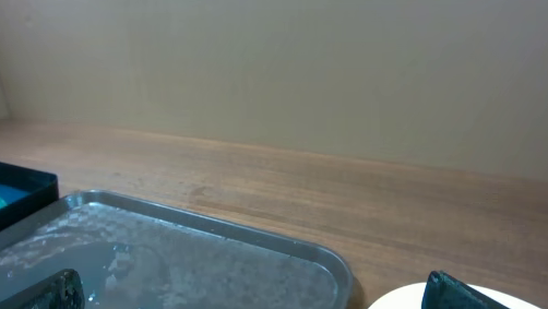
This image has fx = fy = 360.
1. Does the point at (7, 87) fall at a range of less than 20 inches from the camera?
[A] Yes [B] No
B
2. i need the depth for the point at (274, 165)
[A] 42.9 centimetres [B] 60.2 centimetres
B
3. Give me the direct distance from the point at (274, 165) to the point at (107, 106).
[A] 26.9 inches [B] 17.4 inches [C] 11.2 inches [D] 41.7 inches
B
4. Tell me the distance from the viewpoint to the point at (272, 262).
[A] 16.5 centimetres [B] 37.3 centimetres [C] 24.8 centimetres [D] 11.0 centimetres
B
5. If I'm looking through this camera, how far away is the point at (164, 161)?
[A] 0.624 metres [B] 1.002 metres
A
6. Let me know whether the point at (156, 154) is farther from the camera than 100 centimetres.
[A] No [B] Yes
A
